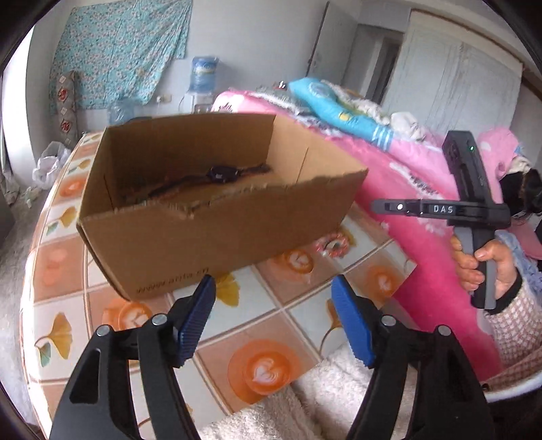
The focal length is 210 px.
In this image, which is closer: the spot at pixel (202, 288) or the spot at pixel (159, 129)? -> spot at pixel (202, 288)
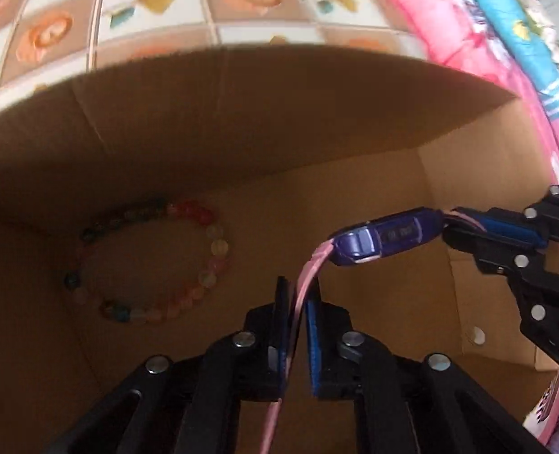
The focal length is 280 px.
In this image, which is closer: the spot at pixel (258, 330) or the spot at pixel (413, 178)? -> spot at pixel (258, 330)
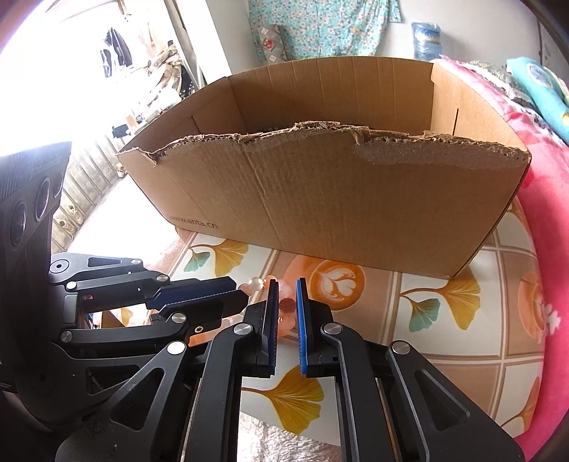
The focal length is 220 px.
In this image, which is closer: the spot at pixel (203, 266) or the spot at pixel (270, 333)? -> spot at pixel (270, 333)
